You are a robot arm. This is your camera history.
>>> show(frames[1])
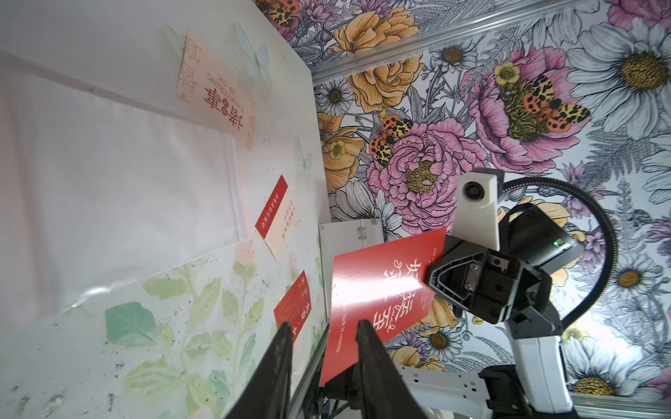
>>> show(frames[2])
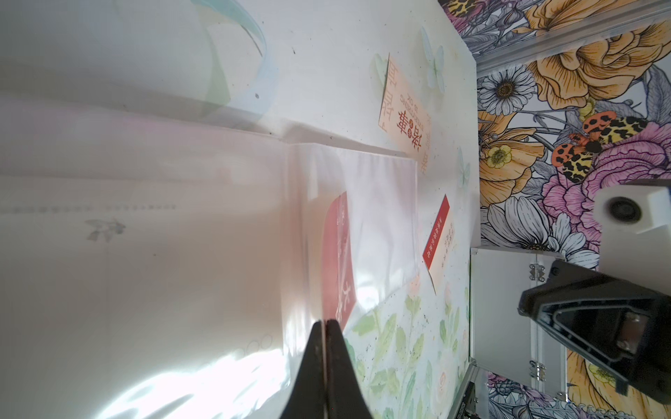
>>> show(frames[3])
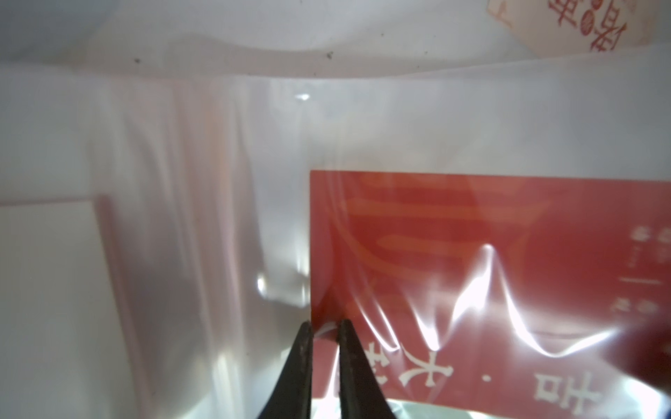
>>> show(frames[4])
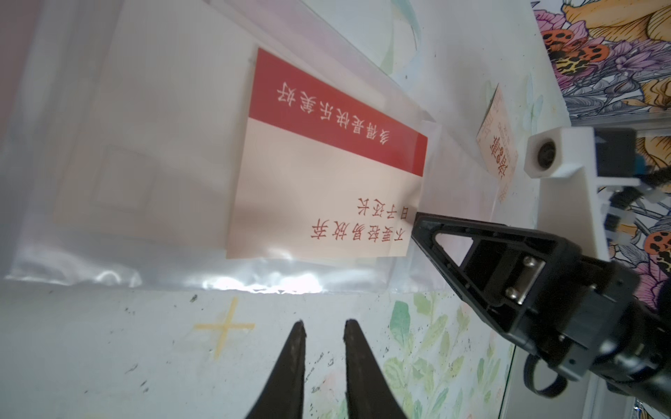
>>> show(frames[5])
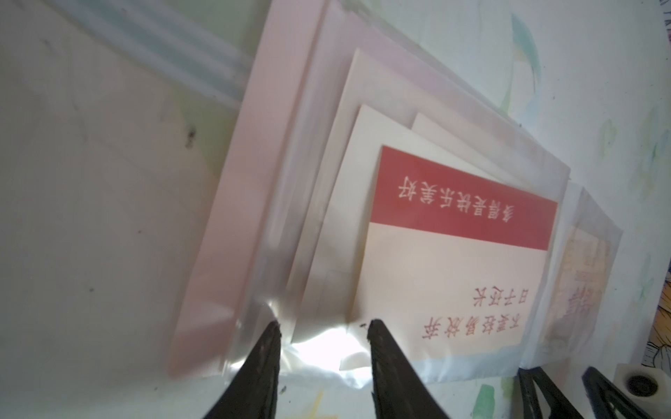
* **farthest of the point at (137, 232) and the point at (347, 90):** The point at (347, 90)
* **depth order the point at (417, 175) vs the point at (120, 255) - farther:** The point at (417, 175)
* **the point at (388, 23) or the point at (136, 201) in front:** The point at (136, 201)
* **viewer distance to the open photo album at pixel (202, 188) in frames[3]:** 7.5cm
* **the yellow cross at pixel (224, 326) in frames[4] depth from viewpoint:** 12.9cm
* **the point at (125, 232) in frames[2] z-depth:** 9.4cm
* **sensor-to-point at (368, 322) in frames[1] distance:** 9.2cm
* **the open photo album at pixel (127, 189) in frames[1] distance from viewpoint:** 19.9cm
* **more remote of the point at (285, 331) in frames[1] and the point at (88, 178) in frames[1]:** The point at (88, 178) in frames[1]
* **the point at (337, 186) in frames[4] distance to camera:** 14.8cm
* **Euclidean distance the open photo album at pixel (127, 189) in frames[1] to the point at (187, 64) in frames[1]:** 17.3cm
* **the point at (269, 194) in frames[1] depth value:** 43.6cm
